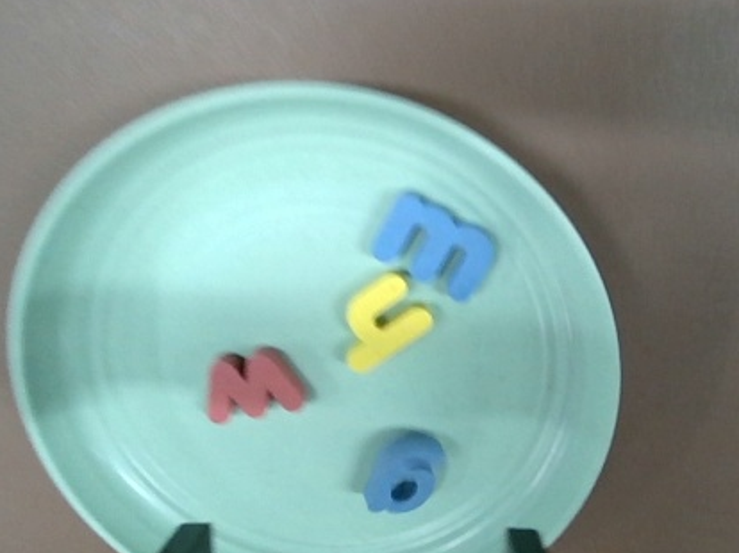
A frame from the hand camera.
The direct distance between the small rounded blue letter seen at 404,470 and the green plate seen at 95,238 works out to 0.13 m.
The direct distance between the point at 302,197 and the point at 675,111 works out to 0.12 m.
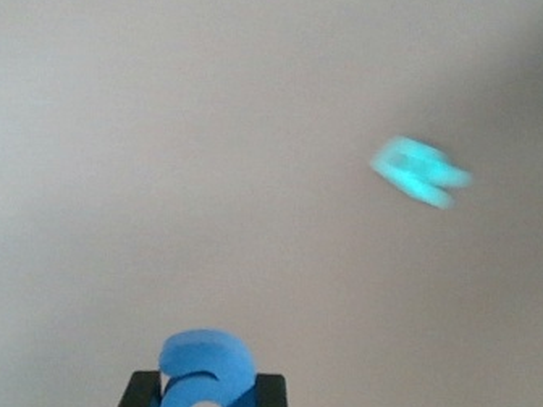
The direct distance between the small rounded blue letter seen at 204,404 and the point at 139,385 works out to 0.02 m.
The direct distance between the point at 396,299 and the point at 12,47 works out to 0.26 m.
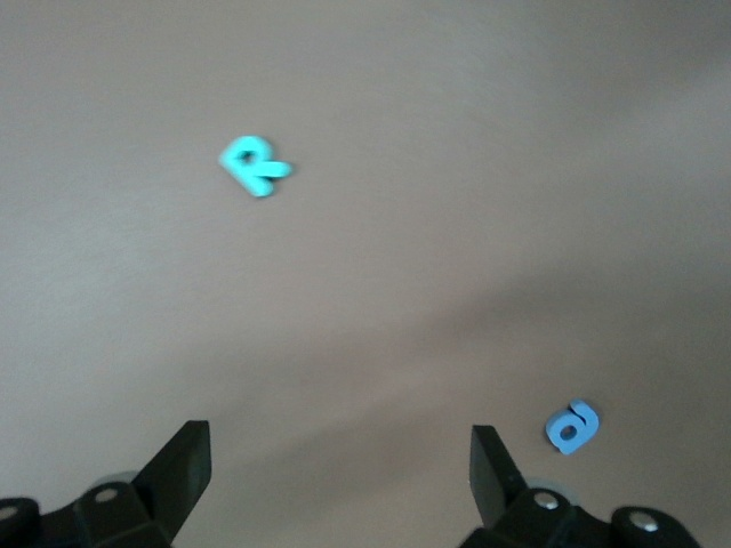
The direct distance between the point at 544,346 and the small blue letter seen at 570,428 works out to 0.06 m.
The direct distance between the point at 104,19 and the point at 257,411 works out to 0.26 m.
